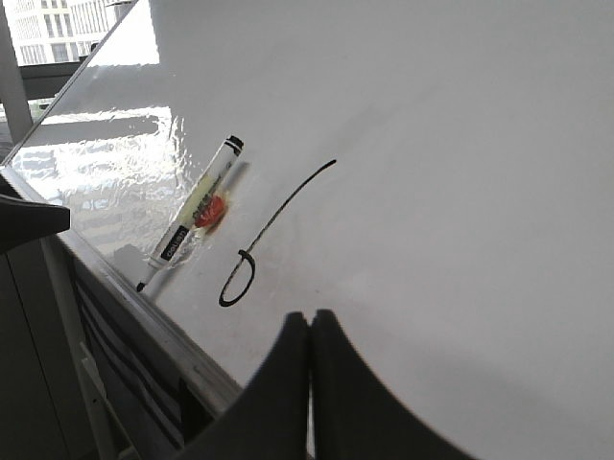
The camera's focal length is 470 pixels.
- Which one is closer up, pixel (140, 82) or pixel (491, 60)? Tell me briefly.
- Pixel (491, 60) is closer.
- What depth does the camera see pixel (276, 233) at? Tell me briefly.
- Roughly 12.7 in from the viewpoint.
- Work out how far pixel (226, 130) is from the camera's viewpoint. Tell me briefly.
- Approximately 17.4 in.
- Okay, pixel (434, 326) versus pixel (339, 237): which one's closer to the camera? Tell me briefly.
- Pixel (434, 326) is nearer.
